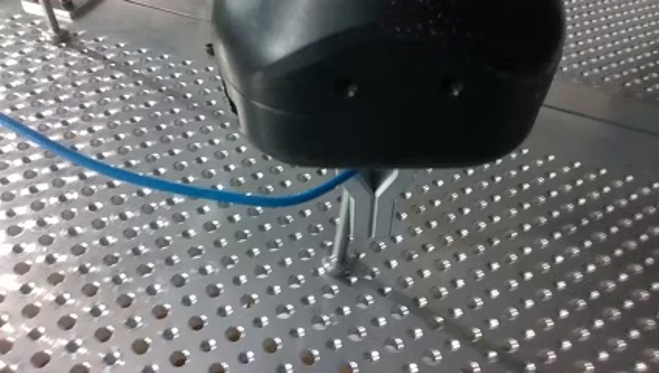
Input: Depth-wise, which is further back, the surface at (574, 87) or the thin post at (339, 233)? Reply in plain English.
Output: My answer is the surface at (574, 87).
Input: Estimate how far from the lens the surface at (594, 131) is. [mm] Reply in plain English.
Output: 395 millimetres from the camera.
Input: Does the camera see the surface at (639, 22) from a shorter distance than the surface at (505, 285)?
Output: No
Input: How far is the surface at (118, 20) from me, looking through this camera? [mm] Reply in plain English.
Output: 425 millimetres or so.
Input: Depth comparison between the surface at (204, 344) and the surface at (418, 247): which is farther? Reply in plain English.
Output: That's the surface at (418, 247).
